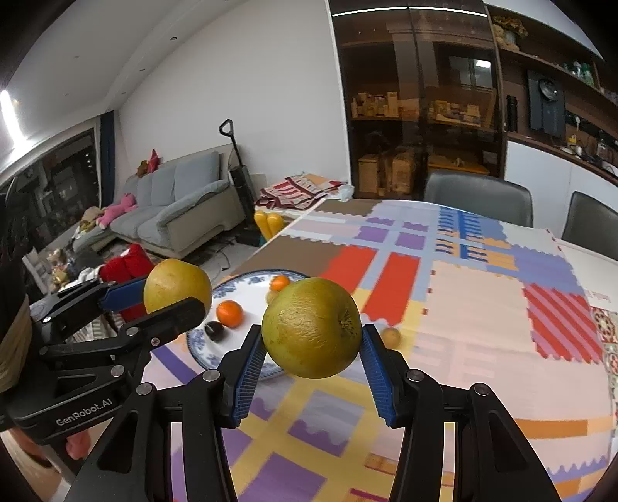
the point at 219,76 depth estimate = 1.53 meters.
more distant: the point at 118,222 or the point at 190,322 = The point at 118,222.
nearer of the point at 328,466 and the point at 241,131 = The point at 328,466.
